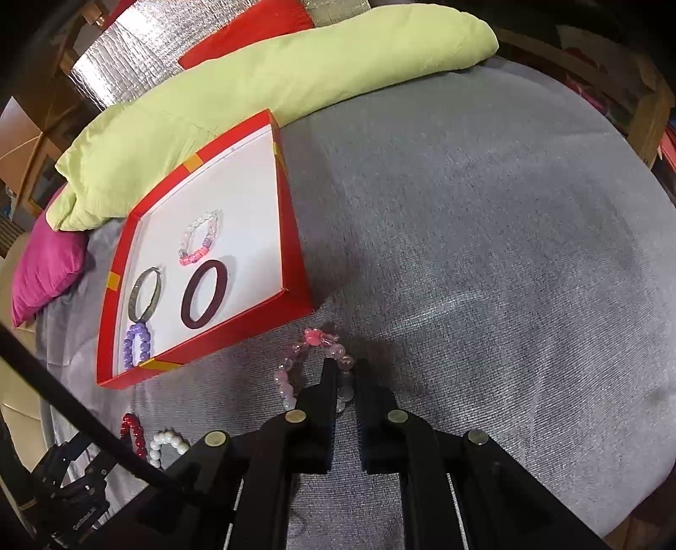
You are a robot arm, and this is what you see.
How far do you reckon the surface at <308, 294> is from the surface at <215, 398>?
9.4 cm.
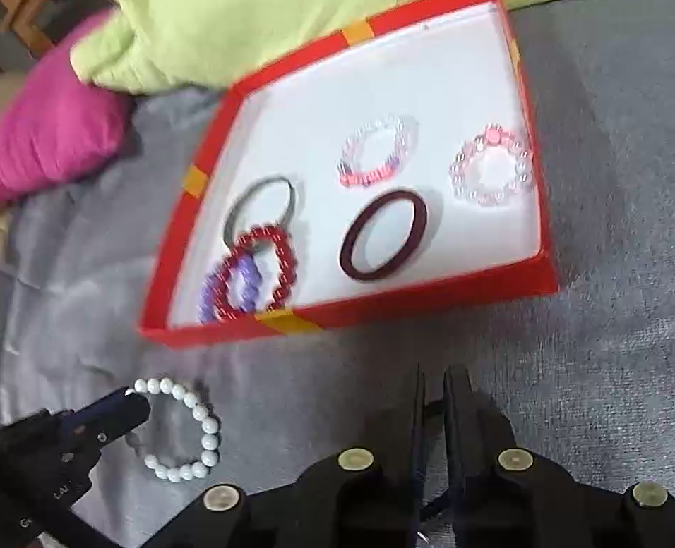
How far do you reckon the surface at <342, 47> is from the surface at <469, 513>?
37.7 cm.
